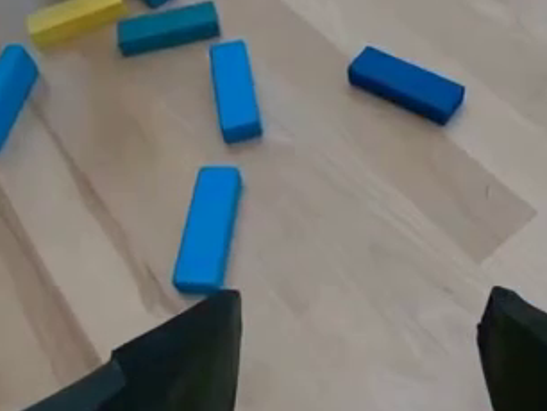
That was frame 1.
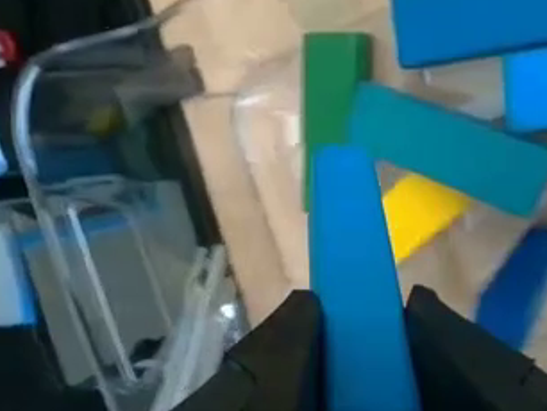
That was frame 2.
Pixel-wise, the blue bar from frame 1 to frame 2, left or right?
right
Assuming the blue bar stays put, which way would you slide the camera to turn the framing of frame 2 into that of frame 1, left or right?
right
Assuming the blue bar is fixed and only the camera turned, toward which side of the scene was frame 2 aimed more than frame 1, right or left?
left
